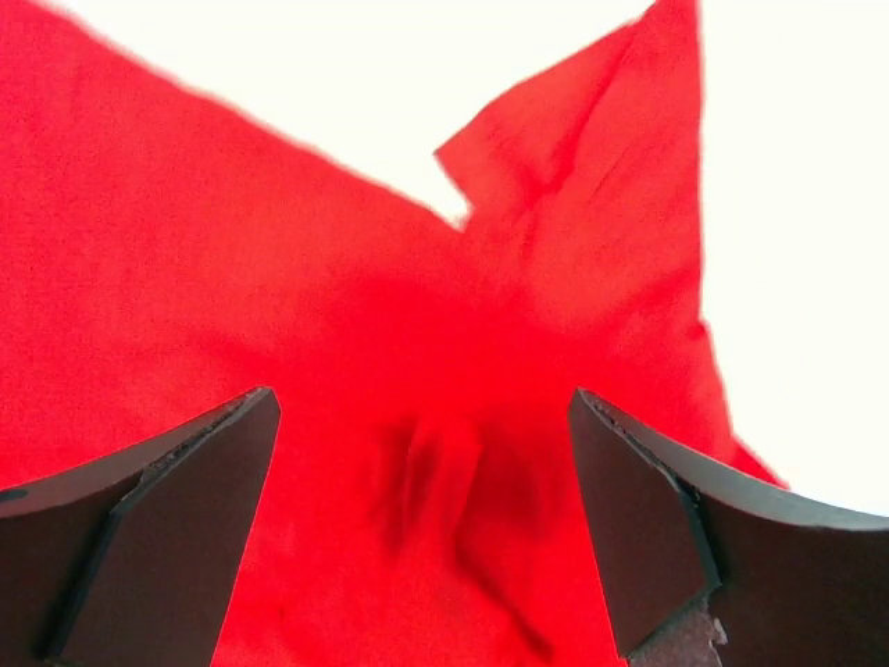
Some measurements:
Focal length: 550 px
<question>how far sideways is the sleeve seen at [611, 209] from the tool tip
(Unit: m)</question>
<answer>right: 0.079</answer>
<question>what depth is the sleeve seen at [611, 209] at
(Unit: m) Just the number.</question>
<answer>0.239</answer>
